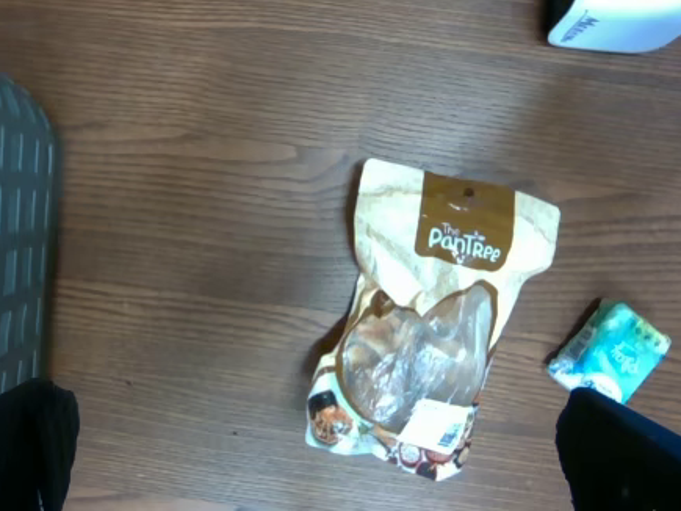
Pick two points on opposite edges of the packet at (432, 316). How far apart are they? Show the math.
Real span ≈ 21.2 cm
Opposite edges: (397, 464), (466, 180)
Span in pixels = √((466 − 397)² + (464 − 180)²) = 292 px
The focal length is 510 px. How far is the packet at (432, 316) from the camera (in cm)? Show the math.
Depth = focal length × real span ÷ span in pixels = 510 × 21.2 ÷ 292 = 37.0 cm
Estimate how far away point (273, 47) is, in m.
0.39
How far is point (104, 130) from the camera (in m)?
0.39
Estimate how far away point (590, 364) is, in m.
0.37
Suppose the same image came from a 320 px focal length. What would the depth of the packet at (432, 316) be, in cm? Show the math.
Depth = focal length × real span ÷ span in pixels = 320 × 21.2 ÷ 292 = 23.2 cm
